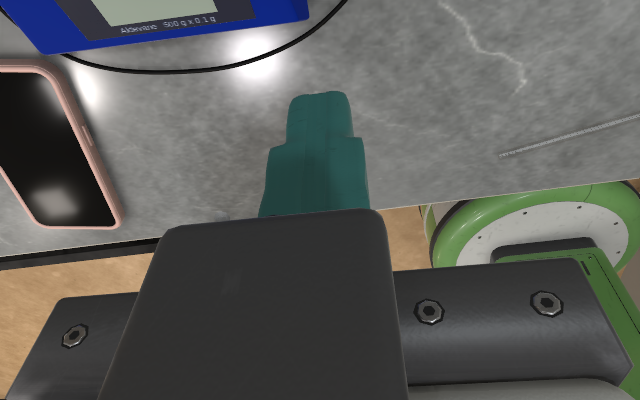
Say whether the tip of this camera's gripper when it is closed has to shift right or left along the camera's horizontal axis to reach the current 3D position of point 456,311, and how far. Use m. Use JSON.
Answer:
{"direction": "right", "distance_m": 0.020}

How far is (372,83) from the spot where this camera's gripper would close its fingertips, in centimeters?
15.4

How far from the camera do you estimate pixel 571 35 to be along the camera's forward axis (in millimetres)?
271

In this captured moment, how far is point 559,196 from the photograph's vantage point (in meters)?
0.716

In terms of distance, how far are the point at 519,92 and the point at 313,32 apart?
149mm

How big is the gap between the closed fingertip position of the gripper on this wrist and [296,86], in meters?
0.153

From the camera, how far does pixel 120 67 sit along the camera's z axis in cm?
29.0

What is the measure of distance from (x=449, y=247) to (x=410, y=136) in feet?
1.764

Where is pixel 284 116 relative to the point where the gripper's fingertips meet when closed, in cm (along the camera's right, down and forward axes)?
(-2.7, -3.5, 15.9)

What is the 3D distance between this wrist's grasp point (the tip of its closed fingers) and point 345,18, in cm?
14.0

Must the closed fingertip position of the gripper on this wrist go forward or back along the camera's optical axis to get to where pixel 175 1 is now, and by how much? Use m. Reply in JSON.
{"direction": "forward", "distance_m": 0.070}

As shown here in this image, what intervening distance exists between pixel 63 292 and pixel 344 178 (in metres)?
2.053

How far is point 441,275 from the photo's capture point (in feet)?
0.238

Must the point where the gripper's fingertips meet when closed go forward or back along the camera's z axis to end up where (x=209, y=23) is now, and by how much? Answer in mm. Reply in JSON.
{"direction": "forward", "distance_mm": 85}

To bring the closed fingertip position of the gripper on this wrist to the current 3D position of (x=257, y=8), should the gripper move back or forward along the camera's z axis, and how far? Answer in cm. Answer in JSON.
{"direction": "forward", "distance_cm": 7.8}

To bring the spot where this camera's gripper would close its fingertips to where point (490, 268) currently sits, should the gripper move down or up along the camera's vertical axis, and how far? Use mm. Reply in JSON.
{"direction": "down", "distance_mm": 38}

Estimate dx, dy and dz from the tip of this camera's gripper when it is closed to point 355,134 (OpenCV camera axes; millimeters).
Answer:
(26, -23, 169)

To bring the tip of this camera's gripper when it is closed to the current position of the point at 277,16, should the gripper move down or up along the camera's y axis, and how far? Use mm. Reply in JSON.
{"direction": "up", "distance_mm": 76}

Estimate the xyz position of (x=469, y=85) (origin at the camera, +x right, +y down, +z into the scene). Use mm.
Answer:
(103, -79, 296)

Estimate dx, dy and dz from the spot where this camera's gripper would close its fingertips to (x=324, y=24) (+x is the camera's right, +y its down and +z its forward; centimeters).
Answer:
(0.1, -8.3, 11.3)
